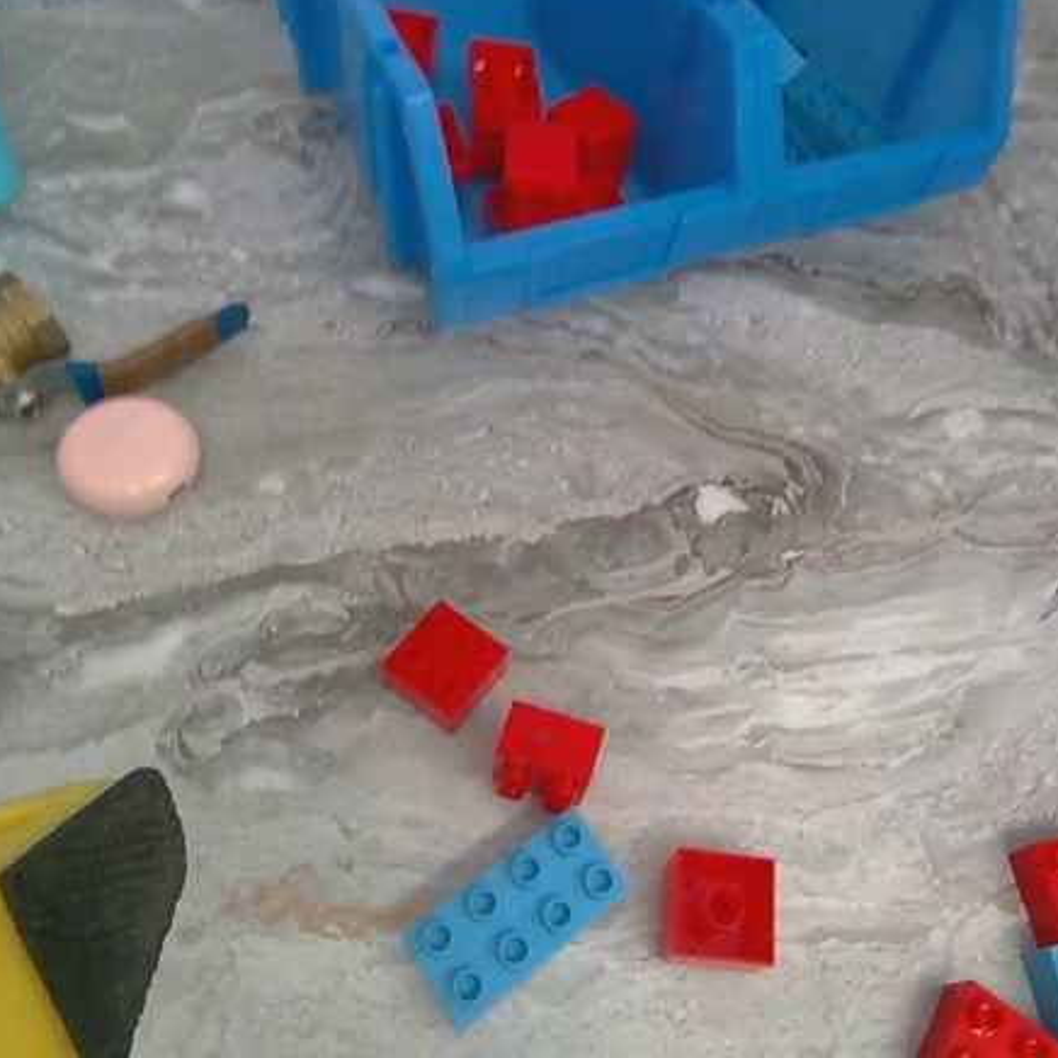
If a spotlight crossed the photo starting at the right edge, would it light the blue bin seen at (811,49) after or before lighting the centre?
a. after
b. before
b.
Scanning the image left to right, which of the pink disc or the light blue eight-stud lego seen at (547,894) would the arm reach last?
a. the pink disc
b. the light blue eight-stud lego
b.
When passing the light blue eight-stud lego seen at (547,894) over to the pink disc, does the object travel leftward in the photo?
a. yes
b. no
a.
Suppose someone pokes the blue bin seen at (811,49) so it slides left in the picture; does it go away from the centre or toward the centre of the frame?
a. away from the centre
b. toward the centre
b.
